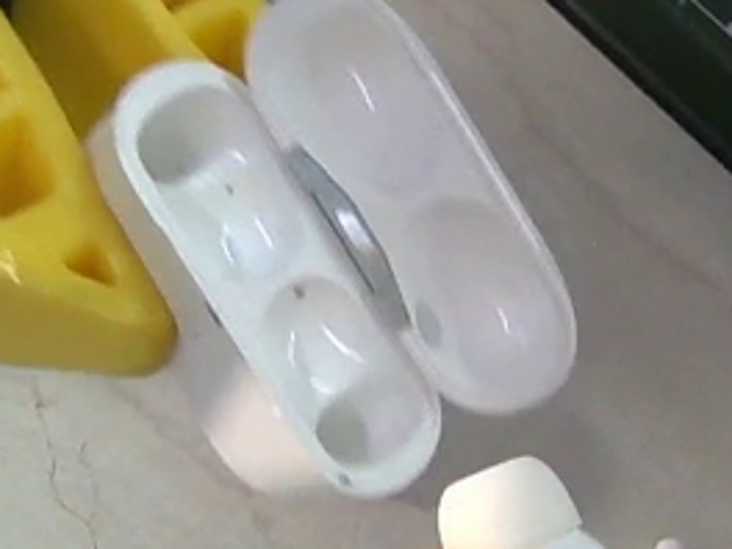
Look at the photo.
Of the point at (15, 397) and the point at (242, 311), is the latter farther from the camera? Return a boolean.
False
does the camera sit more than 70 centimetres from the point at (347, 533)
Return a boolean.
False
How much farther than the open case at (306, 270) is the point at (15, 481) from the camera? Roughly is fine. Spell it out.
Twenty centimetres
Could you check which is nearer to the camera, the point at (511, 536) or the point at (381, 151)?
The point at (511, 536)
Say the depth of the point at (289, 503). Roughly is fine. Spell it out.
Thirty-five centimetres
